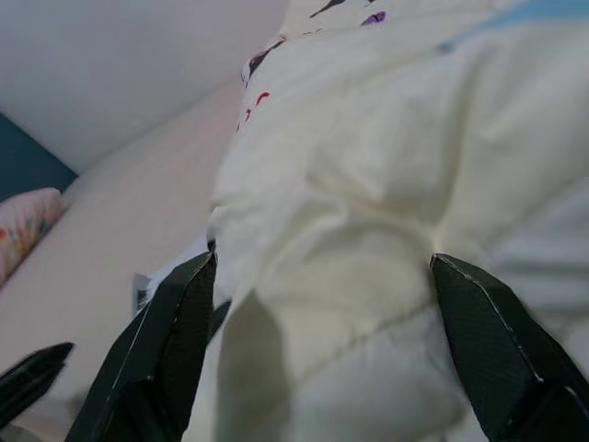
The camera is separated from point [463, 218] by 4 inches.
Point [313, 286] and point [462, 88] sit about 3 inches from each other.
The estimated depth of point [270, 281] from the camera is 4 inches.
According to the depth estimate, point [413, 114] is 5 inches from the camera.
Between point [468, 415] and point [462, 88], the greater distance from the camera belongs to point [462, 88].
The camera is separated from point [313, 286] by 4 inches.
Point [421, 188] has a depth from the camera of 4 inches.
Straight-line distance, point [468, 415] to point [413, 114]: 4 inches.
